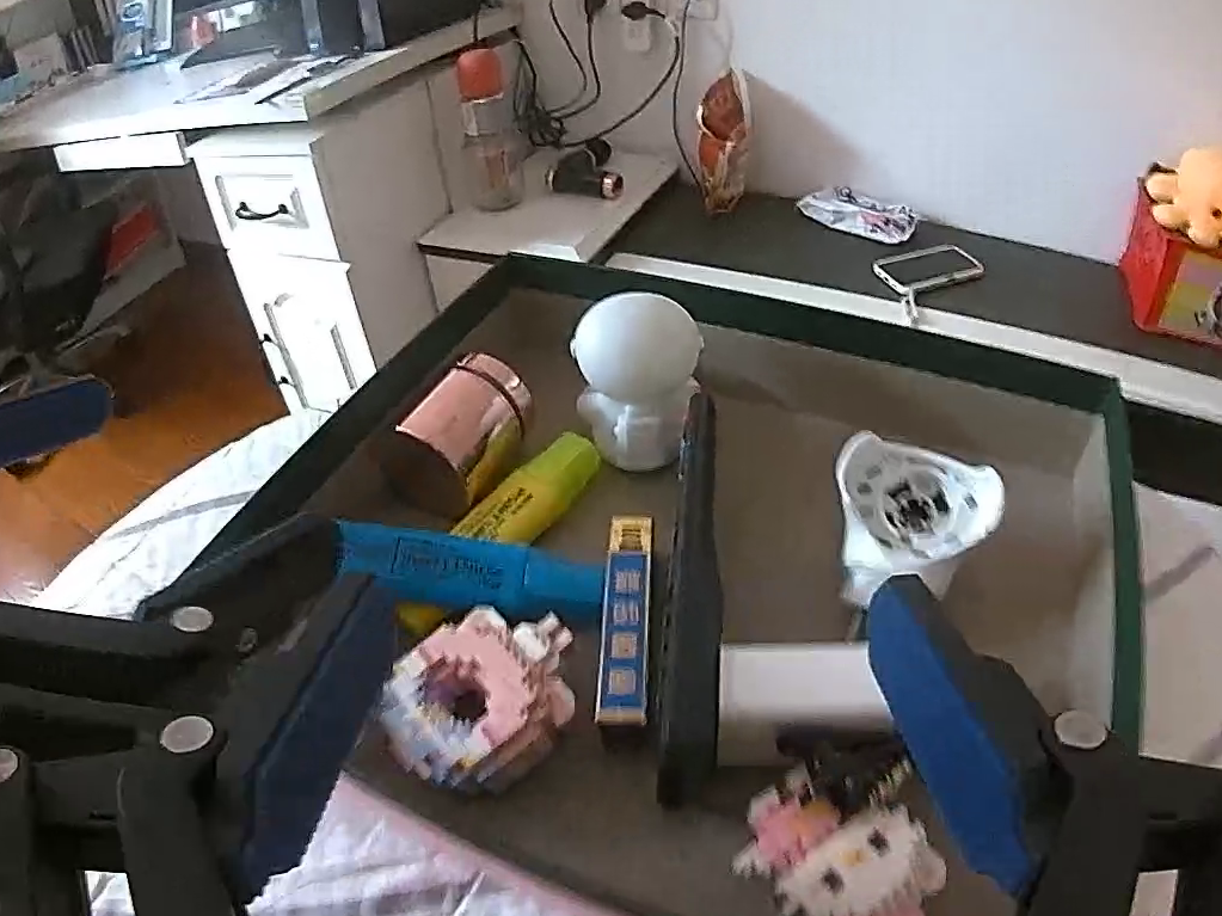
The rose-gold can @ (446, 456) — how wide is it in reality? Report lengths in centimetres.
4.3cm
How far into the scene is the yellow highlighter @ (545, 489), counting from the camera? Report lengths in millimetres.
277mm
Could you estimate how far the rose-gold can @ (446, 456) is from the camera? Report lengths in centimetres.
26.2cm
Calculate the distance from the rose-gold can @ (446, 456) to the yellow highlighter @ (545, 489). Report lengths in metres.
0.040m
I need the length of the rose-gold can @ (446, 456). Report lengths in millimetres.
67mm
